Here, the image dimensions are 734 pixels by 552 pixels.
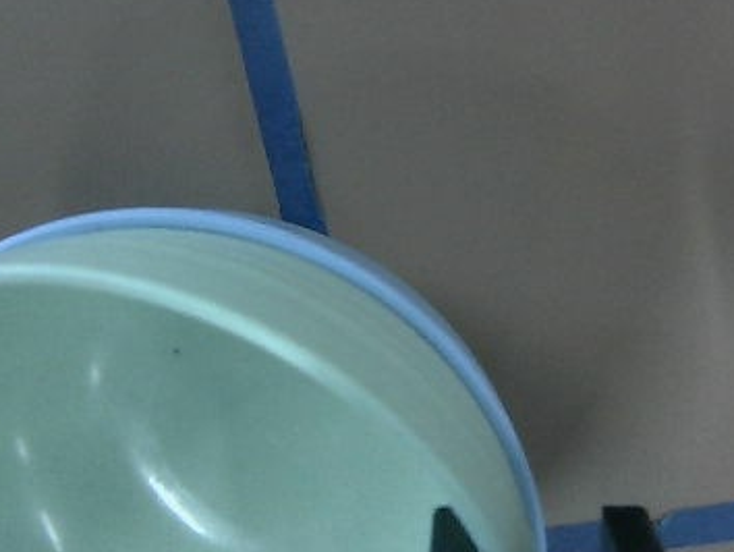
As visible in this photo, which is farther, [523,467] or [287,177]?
[287,177]

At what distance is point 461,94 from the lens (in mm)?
208

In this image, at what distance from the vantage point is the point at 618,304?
0.696ft

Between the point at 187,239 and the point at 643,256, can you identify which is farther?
the point at 643,256

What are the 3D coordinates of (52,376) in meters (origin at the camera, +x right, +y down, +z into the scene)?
(-0.063, 0.020, 0.203)

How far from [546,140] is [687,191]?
1.28 inches

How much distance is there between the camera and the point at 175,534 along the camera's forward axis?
0.737ft

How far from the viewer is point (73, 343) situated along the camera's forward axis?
0.664 ft

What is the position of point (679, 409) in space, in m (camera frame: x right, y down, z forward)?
(0.071, 0.031, 0.215)

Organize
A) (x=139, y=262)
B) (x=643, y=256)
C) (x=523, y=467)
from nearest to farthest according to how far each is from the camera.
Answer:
(x=139, y=262), (x=523, y=467), (x=643, y=256)

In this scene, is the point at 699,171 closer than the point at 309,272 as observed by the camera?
No

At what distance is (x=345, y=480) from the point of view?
8.63 inches

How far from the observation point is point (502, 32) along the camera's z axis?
0.663 ft

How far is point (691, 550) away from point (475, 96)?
118 mm

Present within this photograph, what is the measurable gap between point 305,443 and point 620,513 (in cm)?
8.5

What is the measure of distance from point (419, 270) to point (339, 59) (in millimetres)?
51

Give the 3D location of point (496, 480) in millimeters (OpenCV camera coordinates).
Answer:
(22, 34, 161)

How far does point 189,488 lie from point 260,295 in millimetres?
88

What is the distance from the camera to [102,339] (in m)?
0.206

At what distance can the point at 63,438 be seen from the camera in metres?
0.211

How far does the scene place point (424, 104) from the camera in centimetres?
21.0

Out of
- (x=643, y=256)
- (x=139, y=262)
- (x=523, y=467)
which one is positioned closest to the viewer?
(x=139, y=262)

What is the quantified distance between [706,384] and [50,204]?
15.8cm
